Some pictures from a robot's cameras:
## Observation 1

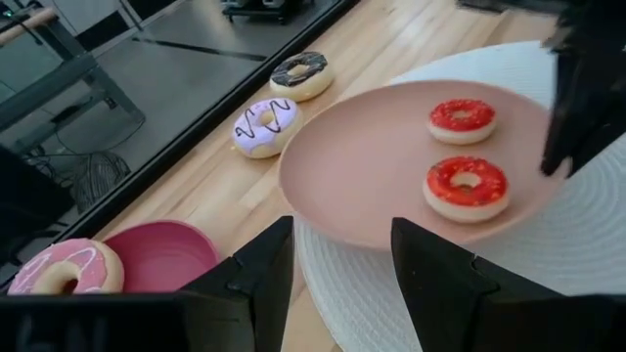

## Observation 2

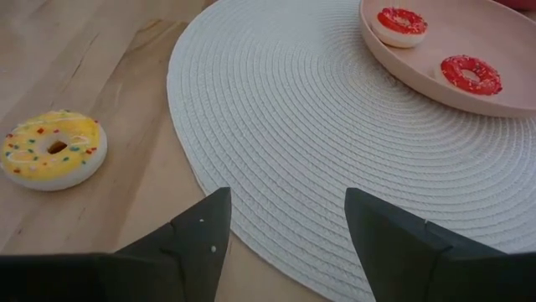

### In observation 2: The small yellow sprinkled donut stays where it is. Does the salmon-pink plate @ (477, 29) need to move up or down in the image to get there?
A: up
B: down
B

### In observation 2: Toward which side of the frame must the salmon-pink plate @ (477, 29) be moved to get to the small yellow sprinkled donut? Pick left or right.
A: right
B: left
B

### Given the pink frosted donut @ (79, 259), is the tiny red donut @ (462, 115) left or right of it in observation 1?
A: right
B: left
A

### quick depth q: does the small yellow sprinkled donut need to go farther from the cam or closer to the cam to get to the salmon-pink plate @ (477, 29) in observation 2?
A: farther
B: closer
A

